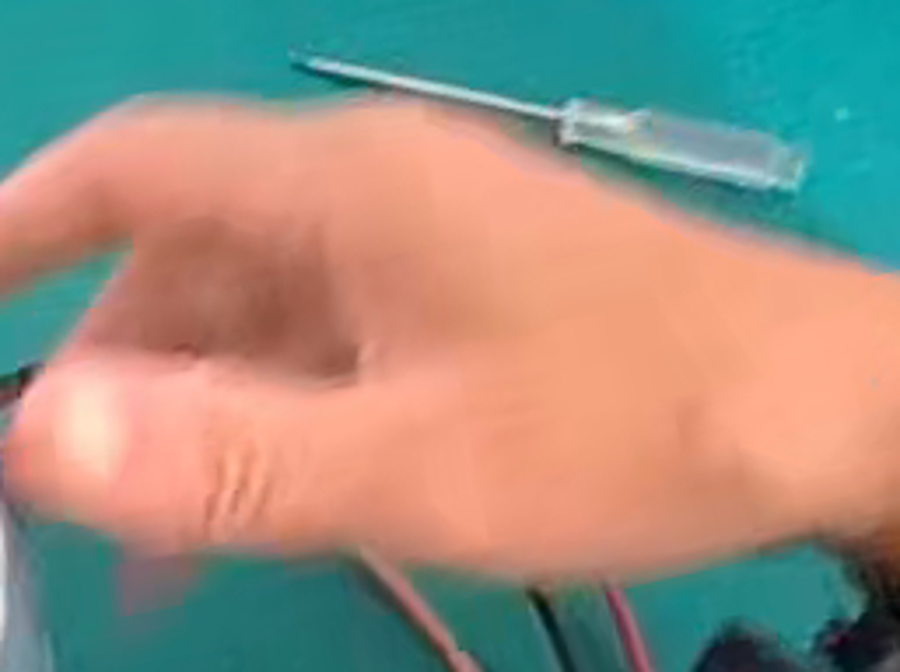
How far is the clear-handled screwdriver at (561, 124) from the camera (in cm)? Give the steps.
Edges: (302, 73), (806, 176)
Physical size parallel to the image plane ≈ 11.3 cm
Size in pixels = √((806 − 302)² + (176 − 73)²) = 514 px
Focal length ≈ 1940 px
Depth = focal length × physical size ÷ size in pixels = 1940 × 11.3 ÷ 514 = 42.6 cm
